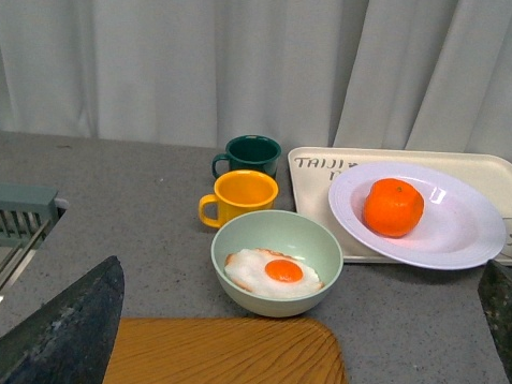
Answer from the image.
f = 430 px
- the wooden board located at (228, 381) range from camera: 359 millimeters
- the wooden board located at (228, 381) lateral offset from jaws: left by 35 millimeters
